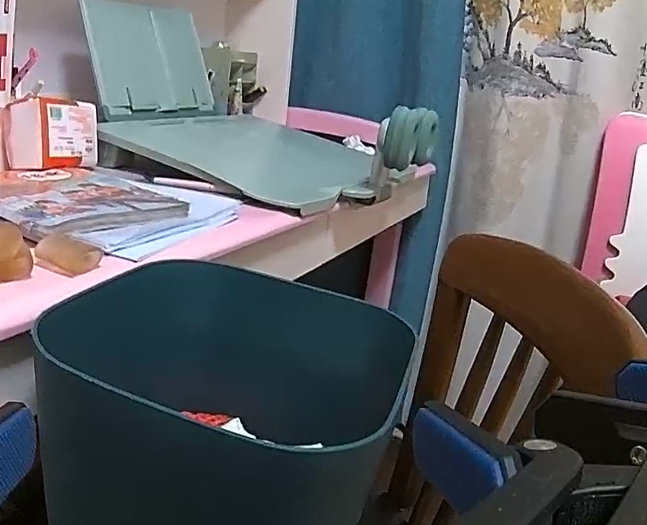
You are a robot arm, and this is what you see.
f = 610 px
### Which is closest to the camera between the spot at pixel [484, 119] and the spot at pixel [292, 331]?
The spot at pixel [292, 331] is nearer.

### How far is the spot at pixel [378, 361] from where the picture was taken, in centimeters?
46.5 cm from the camera.

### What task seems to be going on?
Possibly tidying a desk into a bin.

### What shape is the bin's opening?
The bin's opening is a rectangle with rounded corners.

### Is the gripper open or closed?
It can't be clearly told, because the gripper's jaws aren't plainly visible in full.

### Let me know the depth of the dark bin located at [225, 397]. Answer in centimeters.
About 52.1 cm.

